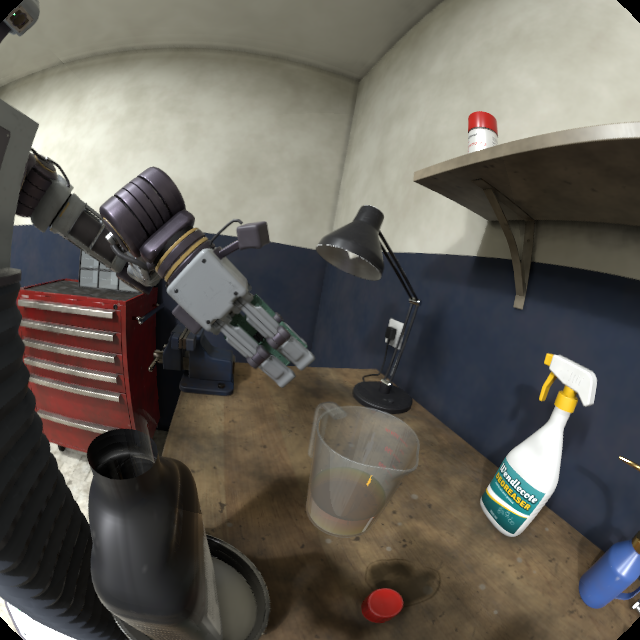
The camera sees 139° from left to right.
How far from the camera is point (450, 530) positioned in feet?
0.849

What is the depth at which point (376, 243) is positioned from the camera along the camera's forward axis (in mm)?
448

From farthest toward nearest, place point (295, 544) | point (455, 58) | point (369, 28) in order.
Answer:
point (369, 28) > point (455, 58) > point (295, 544)

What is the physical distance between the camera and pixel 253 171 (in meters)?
1.288

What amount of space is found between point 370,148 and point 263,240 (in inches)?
47.85

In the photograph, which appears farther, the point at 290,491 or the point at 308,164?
the point at 308,164

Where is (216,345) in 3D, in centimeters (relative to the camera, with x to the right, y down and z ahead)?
(-60.8, 15.0, 146.1)

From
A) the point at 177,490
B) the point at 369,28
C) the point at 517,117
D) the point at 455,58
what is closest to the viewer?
the point at 177,490

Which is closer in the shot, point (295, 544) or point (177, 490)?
point (177, 490)

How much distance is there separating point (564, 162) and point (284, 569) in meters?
0.569

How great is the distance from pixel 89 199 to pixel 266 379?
1.517m

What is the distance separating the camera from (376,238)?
17.95 inches

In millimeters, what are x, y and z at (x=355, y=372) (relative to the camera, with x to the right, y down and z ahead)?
(118, 174, 855)

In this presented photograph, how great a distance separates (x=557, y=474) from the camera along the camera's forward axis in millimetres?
205

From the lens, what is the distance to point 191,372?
0.559 m

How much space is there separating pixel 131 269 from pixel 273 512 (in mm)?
490

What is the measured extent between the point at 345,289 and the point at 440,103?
921 millimetres

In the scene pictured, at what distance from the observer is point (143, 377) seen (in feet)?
3.627

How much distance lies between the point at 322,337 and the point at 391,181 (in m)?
0.903

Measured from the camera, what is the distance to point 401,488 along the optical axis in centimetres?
35.3

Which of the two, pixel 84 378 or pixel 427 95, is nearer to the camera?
pixel 427 95

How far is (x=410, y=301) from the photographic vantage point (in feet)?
2.194

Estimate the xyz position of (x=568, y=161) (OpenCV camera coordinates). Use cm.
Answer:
(29.3, -18.7, 16.8)
